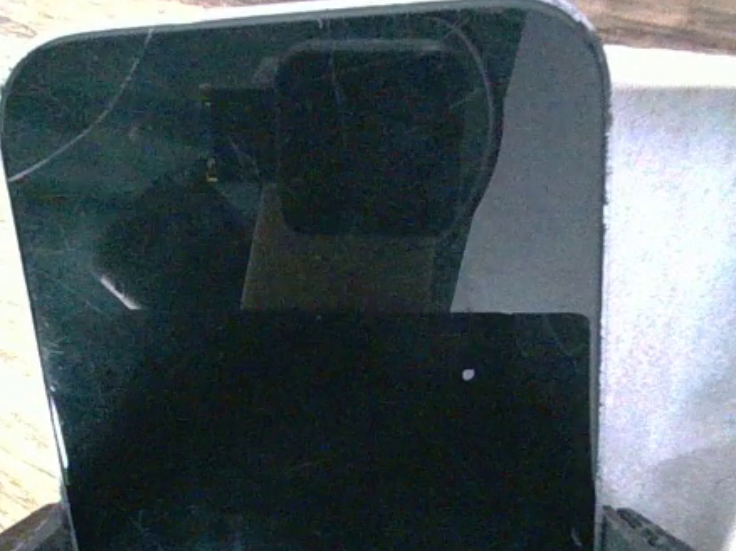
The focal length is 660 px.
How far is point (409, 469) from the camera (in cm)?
8.5
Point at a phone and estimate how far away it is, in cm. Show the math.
Pixel: (308, 222)
Opposite edges: (41, 350), (597, 350)
Size in the image = 597 - 41 = 556 px
True size ~ 7.0 cm
Distance = focal length * true size / size in the image = 660 * 7.0 / 556 = 8.3 cm
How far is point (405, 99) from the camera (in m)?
0.07
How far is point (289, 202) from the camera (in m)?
0.08
